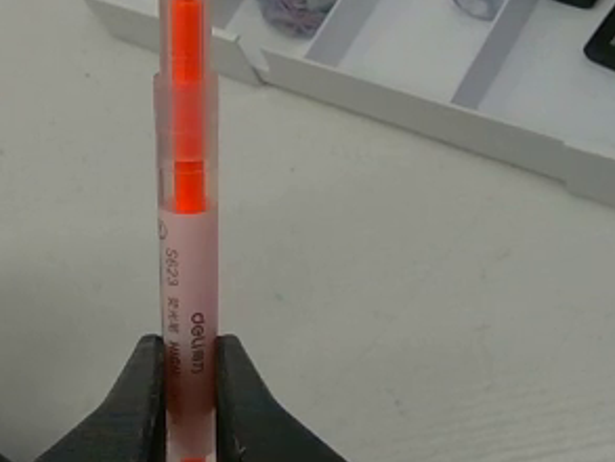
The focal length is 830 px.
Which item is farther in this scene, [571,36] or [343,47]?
[343,47]

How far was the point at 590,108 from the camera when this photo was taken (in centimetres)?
39.6

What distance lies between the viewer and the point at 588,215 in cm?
37.9

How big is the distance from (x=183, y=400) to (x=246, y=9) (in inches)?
14.94

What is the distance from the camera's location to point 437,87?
423mm

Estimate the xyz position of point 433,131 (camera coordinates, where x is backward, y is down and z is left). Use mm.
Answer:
(-407, -48, -59)

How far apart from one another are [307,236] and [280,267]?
21 mm

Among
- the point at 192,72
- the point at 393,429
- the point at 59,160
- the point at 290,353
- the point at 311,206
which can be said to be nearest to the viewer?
the point at 192,72

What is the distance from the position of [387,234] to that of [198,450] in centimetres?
26.9

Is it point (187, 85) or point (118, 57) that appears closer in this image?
point (187, 85)

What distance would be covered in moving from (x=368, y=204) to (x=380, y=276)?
39 millimetres

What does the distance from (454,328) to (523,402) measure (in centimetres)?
4.3

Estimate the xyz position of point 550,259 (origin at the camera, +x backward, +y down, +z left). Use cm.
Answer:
(-37.6, 1.3, -10.5)

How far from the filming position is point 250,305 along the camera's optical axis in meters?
0.41

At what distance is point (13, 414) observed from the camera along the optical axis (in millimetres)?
418

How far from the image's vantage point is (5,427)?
16.38 inches

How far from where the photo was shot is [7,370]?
0.43 meters

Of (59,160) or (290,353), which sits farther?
(59,160)

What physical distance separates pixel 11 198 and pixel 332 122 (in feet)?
0.66

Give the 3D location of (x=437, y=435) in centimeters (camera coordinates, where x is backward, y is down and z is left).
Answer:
(-35.6, 8.6, -5.4)

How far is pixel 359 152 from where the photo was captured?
427mm

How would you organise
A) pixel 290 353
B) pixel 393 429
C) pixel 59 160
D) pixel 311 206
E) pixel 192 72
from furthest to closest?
pixel 59 160 > pixel 311 206 > pixel 290 353 > pixel 393 429 > pixel 192 72

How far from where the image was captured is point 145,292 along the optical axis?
427 mm
